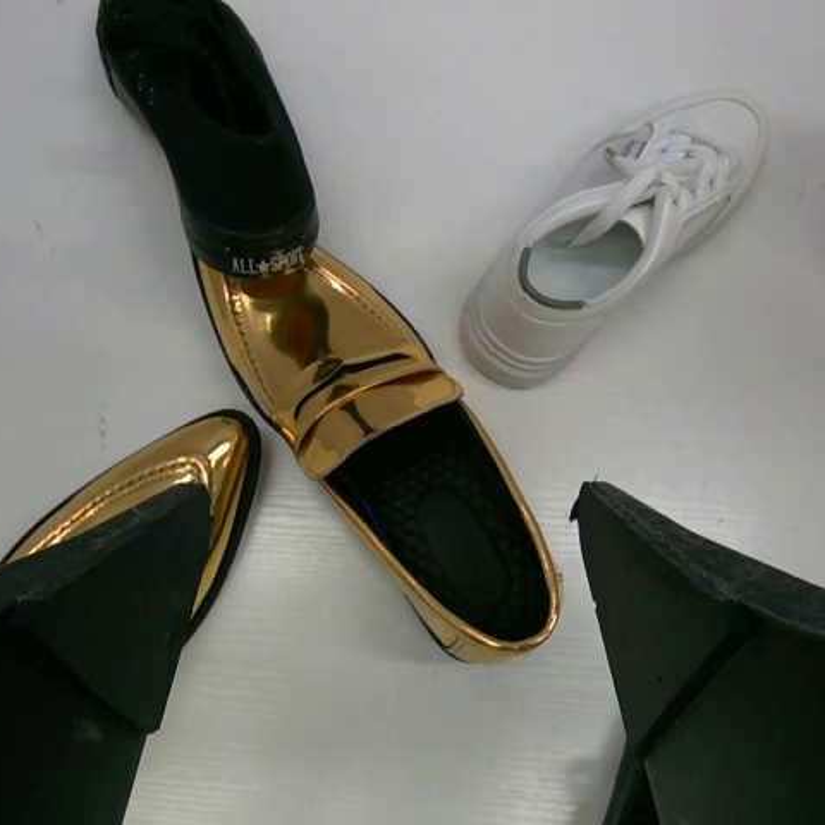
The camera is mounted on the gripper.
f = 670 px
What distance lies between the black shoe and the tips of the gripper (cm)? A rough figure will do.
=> The black shoe is 22 centimetres away.
